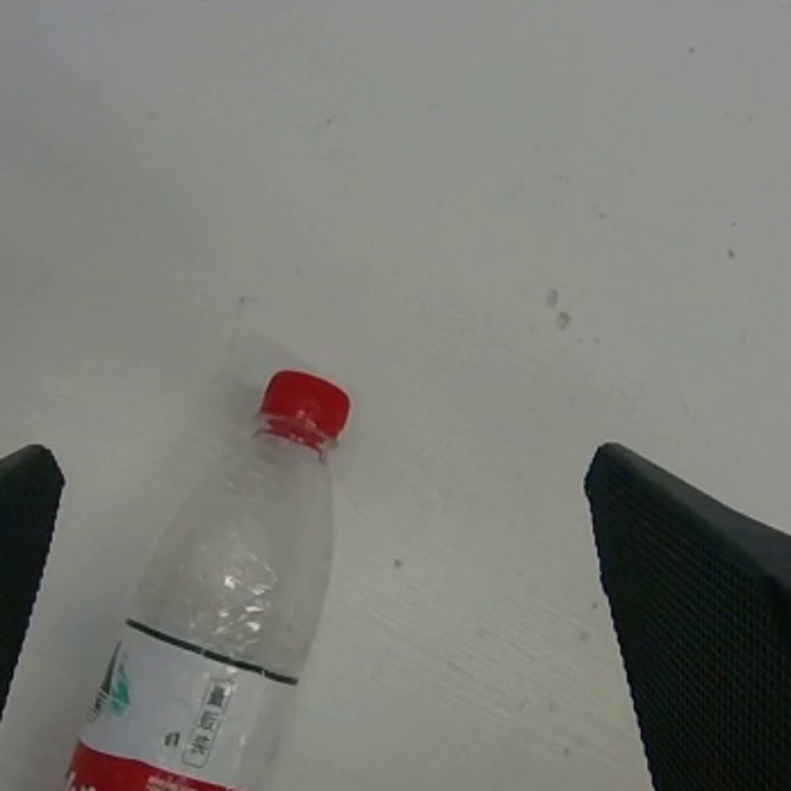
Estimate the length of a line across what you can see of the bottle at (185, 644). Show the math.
Actual size ≈ 5.7 cm
Edge pixels: (126, 623), (293, 684)
Size in the image = √((293 - 126)² + (684 - 623)²) = 178 px
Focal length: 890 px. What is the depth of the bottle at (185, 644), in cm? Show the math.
Distance = focal length × actual size / size in the image = 890 × 5.7 / 178 = 28.5 cm
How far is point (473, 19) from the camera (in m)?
0.424
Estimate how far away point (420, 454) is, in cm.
36.9
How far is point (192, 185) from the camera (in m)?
0.374
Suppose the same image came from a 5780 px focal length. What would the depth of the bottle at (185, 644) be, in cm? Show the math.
Distance = focal length × actual size / size in the image = 5780 × 5.7 / 178 = 185.1 cm
